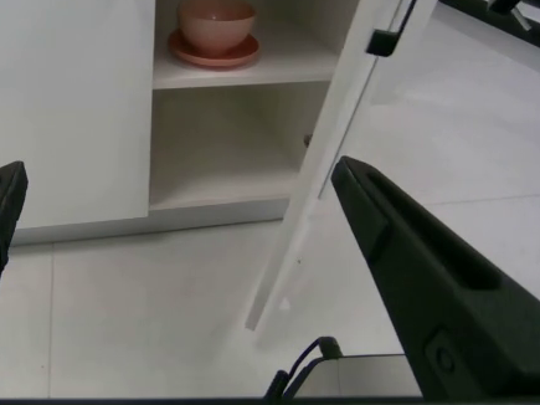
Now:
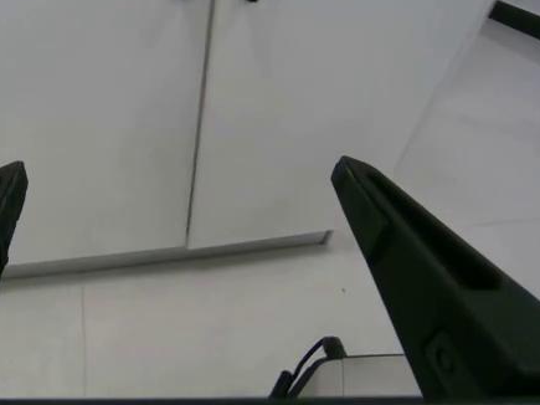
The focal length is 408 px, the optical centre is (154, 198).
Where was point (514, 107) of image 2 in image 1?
[480, 100]
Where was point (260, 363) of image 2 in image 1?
[214, 326]
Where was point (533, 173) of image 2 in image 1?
[491, 160]
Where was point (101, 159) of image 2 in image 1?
[62, 130]
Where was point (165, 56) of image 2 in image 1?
[116, 32]
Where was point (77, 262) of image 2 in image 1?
[47, 234]
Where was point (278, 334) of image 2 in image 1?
[234, 301]
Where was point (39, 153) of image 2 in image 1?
[3, 122]
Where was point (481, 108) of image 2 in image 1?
[448, 100]
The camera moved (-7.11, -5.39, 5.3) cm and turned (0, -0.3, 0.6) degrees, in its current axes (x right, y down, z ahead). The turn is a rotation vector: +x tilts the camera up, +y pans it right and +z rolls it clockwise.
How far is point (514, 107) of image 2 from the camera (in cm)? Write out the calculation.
In image 1: (480, 100)
Lens distortion: small
Without the rotation = (480, 100) rotated by (0, 0.3, -0.6) degrees = (482, 96)
Disparity in x = 482 - 514 = -32 px
Pixels from centre = 482 - 154 = 328 px
Depth = (focal length × move right - pixels from centre × move ahead) / disparity = (408 × (-7.11) - 328 × 5.3) / (-32) = (-2900.88 - 1738.4) / (-32) = -4639.28 / (-32) = 145.0 cm
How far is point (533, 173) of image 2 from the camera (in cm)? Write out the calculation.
In image 1: (491, 160)
Lens distortion: small
Without the rotation = (491, 160) rotated by (0, 0.3, -0.6) degrees = (494, 156)
Disparity in x = 494 - 533 = -39 px
Pixels from centre = 494 - 154 = 340 px
Depth = (focal length × move right - pixels from centre × move ahead) / disparity = (408 × (-7.11) - 340 × 5.3) / (-39) = (-2900.88 - 1802) / (-39) = -4702.88 / (-39) = 120.6 cm
